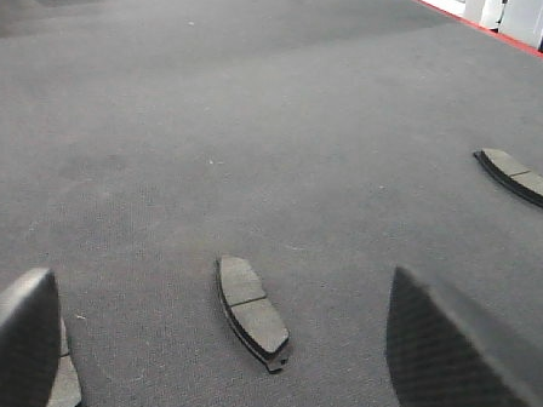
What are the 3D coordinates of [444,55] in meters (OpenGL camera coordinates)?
(0.267, 0.231, -0.936)

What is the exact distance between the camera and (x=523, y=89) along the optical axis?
0.85 metres

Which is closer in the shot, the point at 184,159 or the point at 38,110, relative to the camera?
the point at 184,159

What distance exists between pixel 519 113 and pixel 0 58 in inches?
27.35

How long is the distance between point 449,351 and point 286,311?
14.95 inches

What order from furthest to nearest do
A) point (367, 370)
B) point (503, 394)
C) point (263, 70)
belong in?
point (263, 70), point (367, 370), point (503, 394)

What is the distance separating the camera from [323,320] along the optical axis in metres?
0.47

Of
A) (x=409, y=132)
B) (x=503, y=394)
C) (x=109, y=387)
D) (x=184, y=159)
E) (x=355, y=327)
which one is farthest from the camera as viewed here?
(x=409, y=132)

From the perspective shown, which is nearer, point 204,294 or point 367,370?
point 367,370

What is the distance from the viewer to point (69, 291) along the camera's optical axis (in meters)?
0.47

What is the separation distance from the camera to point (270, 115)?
0.73 m

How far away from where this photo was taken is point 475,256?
1.821 ft

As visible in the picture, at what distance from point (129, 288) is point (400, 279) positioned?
38.3cm

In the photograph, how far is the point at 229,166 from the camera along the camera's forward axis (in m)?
0.63

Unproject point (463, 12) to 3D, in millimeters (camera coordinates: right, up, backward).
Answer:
(347, 347, -1094)

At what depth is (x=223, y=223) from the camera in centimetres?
55.3

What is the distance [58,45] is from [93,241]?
0.45 metres

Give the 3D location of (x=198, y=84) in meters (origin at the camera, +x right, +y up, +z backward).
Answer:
(-0.098, 0.159, -0.782)

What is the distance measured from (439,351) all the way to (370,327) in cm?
37.7

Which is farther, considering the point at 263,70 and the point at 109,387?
the point at 263,70

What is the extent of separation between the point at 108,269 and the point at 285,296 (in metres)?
0.15

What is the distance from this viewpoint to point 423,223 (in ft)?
1.91

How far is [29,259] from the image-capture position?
19.27 inches
